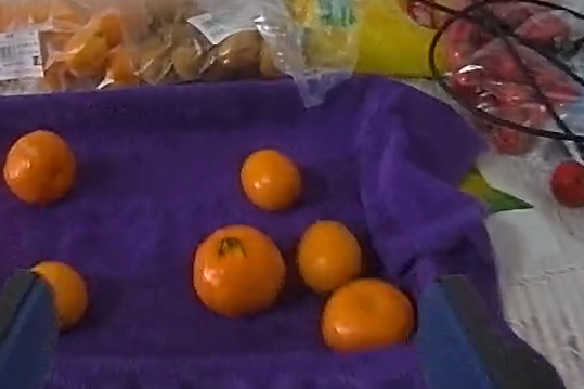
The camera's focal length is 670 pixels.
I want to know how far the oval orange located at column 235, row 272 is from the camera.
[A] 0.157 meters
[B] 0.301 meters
[B]
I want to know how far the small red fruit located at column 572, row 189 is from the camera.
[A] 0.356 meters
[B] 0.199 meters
[A]
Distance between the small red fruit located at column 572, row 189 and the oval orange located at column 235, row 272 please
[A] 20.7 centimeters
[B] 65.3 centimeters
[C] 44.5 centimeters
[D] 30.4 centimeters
[A]
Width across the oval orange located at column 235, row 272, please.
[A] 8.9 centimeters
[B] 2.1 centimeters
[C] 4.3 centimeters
[C]
